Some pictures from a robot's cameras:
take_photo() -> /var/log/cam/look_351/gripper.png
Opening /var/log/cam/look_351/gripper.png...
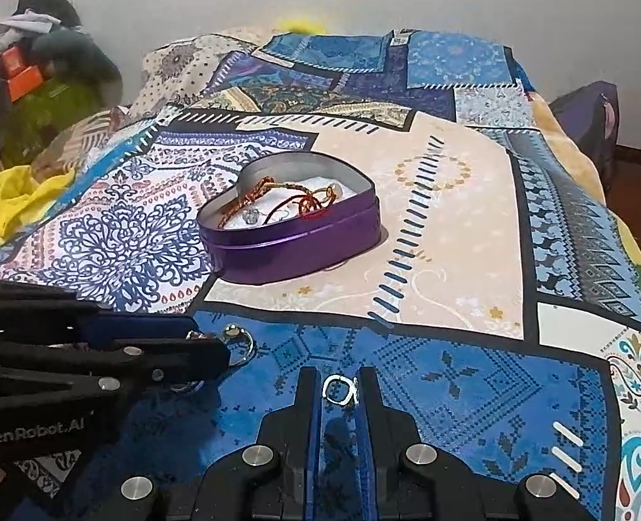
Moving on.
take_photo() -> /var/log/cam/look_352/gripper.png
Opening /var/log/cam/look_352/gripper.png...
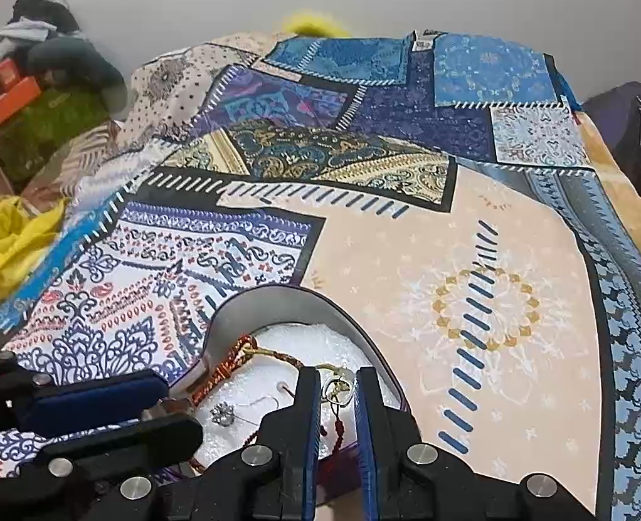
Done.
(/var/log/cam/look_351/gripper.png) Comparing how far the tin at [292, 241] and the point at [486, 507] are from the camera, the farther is the tin at [292, 241].
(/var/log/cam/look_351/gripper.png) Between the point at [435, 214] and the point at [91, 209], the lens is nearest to the point at [435, 214].
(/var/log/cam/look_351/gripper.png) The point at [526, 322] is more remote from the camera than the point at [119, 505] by 0.10 m.
